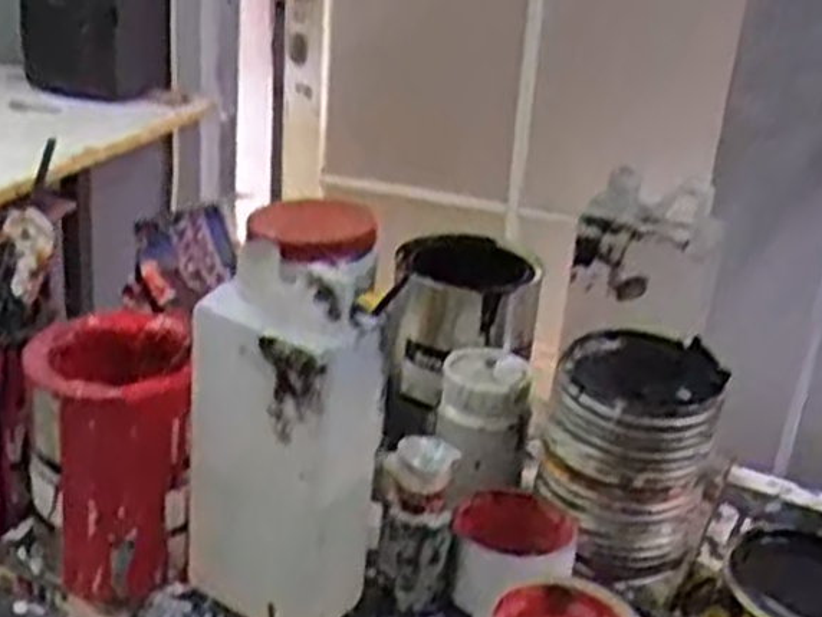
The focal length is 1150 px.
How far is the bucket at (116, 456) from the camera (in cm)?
71.1
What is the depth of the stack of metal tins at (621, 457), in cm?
75.3
